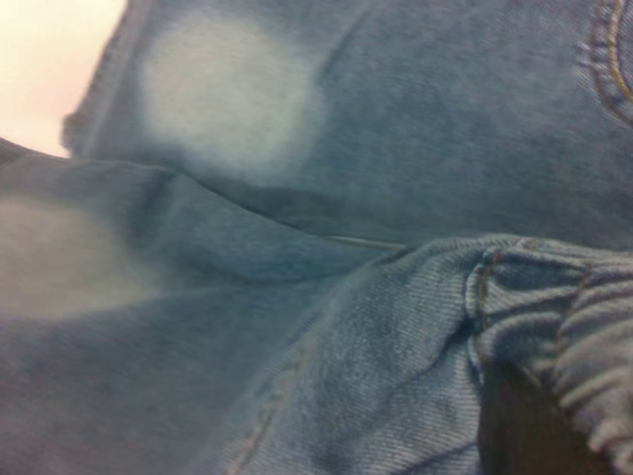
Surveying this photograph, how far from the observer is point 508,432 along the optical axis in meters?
0.10

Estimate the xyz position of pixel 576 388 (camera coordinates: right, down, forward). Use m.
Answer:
(0.054, 0.029, 0.124)

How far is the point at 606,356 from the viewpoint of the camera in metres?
0.12

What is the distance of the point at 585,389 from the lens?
0.394 ft

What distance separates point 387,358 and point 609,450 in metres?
0.07

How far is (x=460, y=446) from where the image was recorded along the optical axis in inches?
6.13

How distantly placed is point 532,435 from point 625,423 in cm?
2.5

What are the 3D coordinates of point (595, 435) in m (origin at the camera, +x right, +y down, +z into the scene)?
(0.055, 0.037, 0.116)

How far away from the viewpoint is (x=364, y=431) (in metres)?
0.17

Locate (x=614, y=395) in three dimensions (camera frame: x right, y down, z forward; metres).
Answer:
(0.055, 0.027, 0.110)

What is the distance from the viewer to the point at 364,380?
17.0 cm

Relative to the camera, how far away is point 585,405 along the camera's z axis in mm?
120

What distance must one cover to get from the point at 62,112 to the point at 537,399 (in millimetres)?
512

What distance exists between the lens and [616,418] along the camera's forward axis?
0.11 metres

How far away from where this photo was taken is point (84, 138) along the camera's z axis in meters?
0.48
